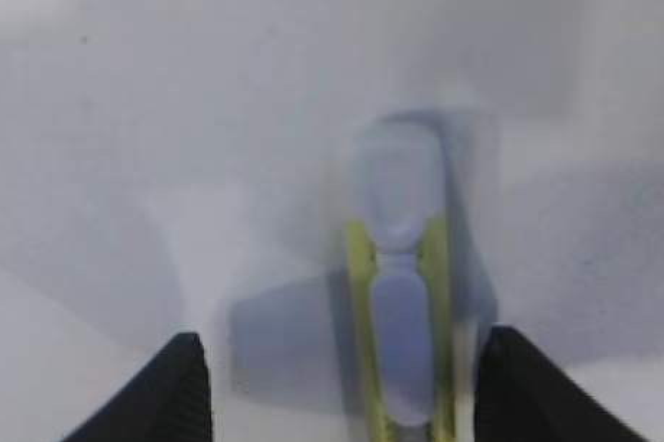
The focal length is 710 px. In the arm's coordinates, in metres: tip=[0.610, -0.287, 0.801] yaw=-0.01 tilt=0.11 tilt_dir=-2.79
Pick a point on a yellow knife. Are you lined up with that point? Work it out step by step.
Yellow knife: at (402, 361)
Where the gripper would land: (339, 336)
Error right in the picture ≈ 0.011 m
Error up in the picture ≈ 0.005 m, ignoring height (the point only appears below the landing spot because of the viewpoint)
Picture right, in the arm's axes = (cos(yaw), sin(yaw)) = (cos(-0.01), sin(-0.01)) = (1.000, -0.010)
Picture up, in the arm's axes = (-sin(yaw), cos(yaw)) = (0.010, 1.000)
Move = error right · picture right + error up · picture up = 0.011 · (1.000, -0.010) + 0.005 · (0.010, 1.000) = (0.011, 0.005) m
New position = tip + move = (0.610, -0.287) + (0.011, 0.005) = (0.621, -0.282) m
Distance to move = √(0.011² + 0.005²) = 0.012 m
Lined up (within 0.02 m)? 0.012 < 0.02, so yes
